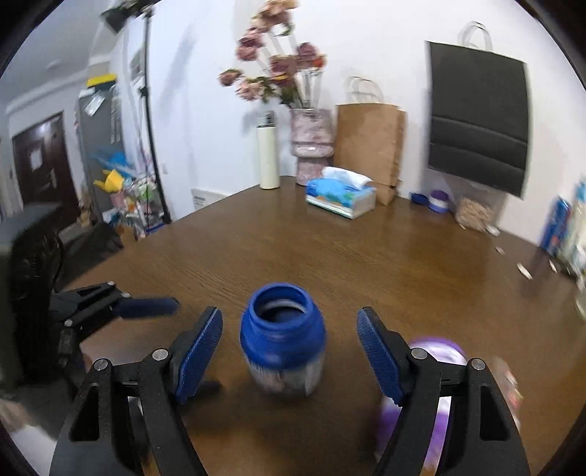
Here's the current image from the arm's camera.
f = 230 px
**If I'm looking through this camera, how far away is the spot at (332, 171)?
A: 226.1 cm
B: 107.2 cm
C: 50.8 cm
D: 24.1 cm**
C: 50.8 cm

**Now find how far the spot at (347, 430) is from the spot at (184, 264).
A: 64.1 cm
B: 33.1 cm**
B: 33.1 cm

**what depth is the spot at (131, 135) at
A: 78.6 cm
B: 37.8 cm
C: 339.8 cm
D: 163.5 cm**
D: 163.5 cm

**What distance separates the spot at (372, 402) from the camera?
A: 27.3 cm
B: 15.7 cm**
B: 15.7 cm

**Depth ordering question: the spot at (227, 83) in front of the spot at (347, 430) relative to the camera?
A: No
B: Yes**
A: No

**depth of the spot at (160, 111)
A: 73.2 cm
B: 113.5 cm**
B: 113.5 cm

**Work out how far the spot at (184, 264) is from the camera's viewpoint.
A: 34.8 cm
B: 71.0 cm**
A: 34.8 cm

